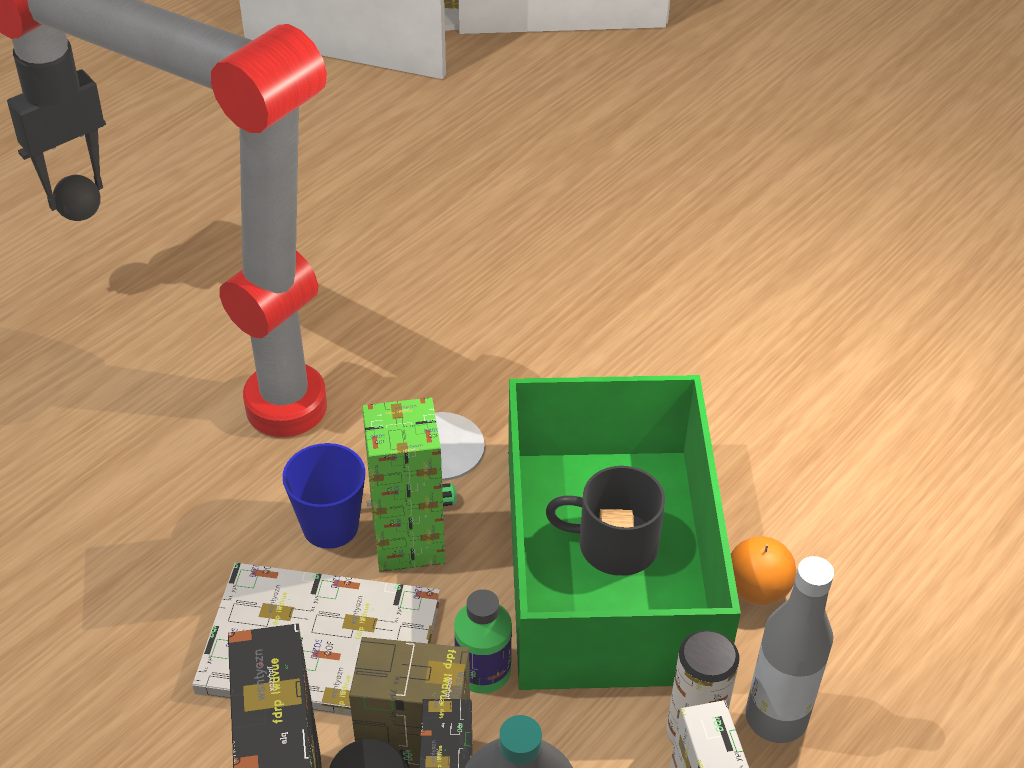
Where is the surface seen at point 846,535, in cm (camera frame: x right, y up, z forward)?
(35.2, -16.0, 154.4)

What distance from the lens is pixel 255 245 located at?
143.9 cm

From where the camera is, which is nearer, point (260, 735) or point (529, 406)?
point (260, 735)

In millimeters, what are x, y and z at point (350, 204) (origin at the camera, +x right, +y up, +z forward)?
(-210, 234, 1908)

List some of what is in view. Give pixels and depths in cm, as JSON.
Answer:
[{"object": "cup", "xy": [326, 484], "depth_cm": 154.3}, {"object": "can", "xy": [702, 674], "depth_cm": 127.1}]

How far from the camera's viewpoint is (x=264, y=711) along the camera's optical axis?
1149mm

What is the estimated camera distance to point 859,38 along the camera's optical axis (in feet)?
7.168

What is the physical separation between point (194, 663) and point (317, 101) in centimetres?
92.3

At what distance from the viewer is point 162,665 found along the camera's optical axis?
4.679 ft

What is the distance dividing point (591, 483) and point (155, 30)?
1.993 feet

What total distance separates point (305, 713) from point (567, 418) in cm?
52.4

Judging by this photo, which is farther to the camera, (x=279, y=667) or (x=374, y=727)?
(x=374, y=727)

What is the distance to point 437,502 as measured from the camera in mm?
1438

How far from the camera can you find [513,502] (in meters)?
1.466

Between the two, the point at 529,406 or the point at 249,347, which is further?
the point at 249,347

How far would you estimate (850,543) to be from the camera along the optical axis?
5.043ft

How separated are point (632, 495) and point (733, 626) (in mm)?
226

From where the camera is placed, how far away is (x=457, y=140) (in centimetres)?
200.4
